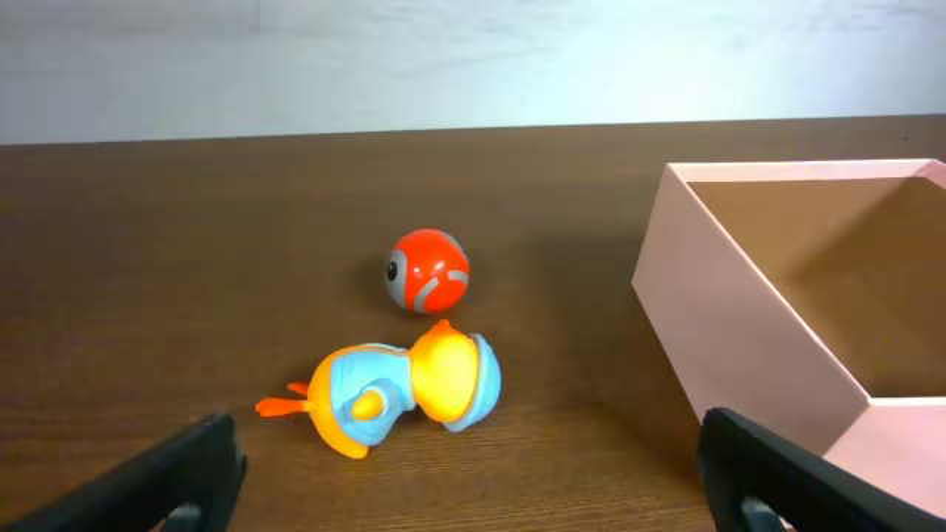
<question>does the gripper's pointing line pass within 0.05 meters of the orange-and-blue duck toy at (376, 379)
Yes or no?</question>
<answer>no</answer>
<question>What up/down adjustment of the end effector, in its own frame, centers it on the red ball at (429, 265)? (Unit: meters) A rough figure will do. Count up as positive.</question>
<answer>-0.06</answer>
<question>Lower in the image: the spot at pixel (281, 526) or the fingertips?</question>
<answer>the spot at pixel (281, 526)</answer>
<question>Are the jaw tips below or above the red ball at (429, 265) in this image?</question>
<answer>below</answer>
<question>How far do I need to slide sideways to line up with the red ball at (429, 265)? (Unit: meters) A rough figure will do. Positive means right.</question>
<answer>-0.03</answer>
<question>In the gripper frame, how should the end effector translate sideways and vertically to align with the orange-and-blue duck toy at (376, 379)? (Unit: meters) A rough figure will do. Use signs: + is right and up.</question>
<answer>(-0.05, -0.08)</answer>
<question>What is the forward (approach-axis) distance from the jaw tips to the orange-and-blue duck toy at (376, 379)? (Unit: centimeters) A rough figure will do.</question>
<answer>12</answer>
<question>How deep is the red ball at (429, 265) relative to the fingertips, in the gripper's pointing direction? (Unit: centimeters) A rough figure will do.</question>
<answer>21</answer>
